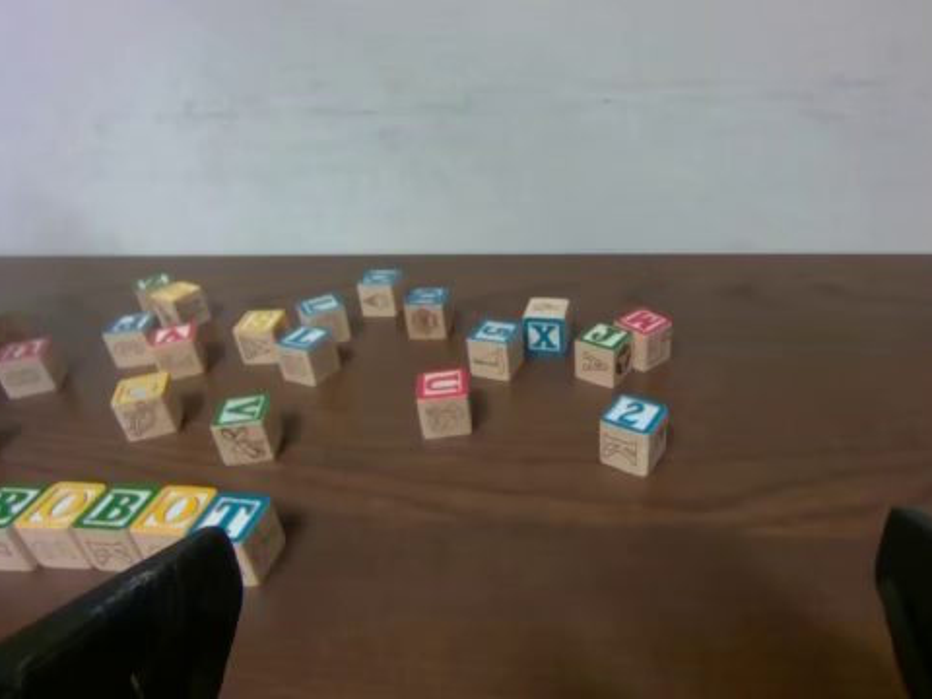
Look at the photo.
the yellow block at pixel x=68, y=496 distance (gripper tips):
0.33 meters
